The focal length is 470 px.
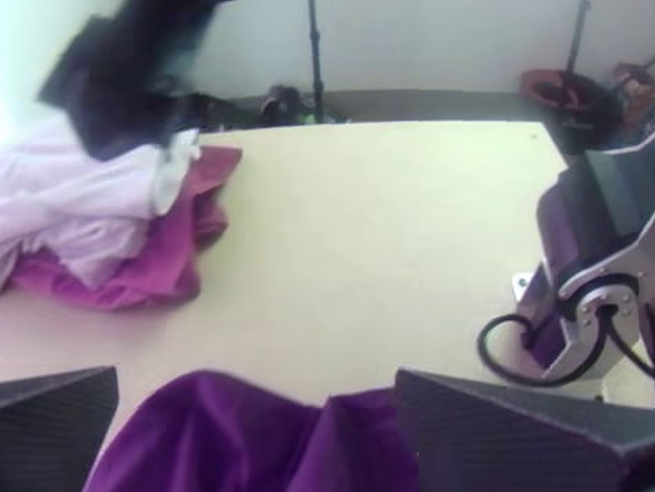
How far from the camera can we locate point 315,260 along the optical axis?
365mm

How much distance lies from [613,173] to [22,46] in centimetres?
108.9

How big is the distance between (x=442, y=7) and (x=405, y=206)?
4.931 ft

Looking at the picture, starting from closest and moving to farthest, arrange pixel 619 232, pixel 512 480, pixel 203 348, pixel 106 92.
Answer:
pixel 512 480
pixel 106 92
pixel 619 232
pixel 203 348

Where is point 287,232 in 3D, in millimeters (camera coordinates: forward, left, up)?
(383, 32, 11)

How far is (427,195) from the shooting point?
40.7 centimetres

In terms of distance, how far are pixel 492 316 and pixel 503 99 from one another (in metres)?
1.785

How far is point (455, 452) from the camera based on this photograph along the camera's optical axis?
0.272 ft

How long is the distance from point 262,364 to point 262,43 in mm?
1667

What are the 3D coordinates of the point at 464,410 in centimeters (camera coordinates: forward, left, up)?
(8.1, -2.6, -2.9)

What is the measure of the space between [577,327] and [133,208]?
29.8 centimetres

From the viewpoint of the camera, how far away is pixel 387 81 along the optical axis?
1.830m

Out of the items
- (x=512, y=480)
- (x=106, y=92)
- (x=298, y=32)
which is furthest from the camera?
(x=298, y=32)

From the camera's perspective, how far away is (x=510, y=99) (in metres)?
1.859

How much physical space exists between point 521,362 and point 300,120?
1581mm

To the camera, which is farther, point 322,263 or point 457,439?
point 322,263

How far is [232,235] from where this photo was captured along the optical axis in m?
0.383

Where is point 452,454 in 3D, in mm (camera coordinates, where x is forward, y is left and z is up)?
(84, -26, -40)

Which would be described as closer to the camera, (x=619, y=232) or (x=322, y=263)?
(x=619, y=232)

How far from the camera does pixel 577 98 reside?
5.592ft

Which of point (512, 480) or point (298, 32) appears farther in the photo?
point (298, 32)

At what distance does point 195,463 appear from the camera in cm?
21.8

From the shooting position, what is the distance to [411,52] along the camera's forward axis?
1730 mm
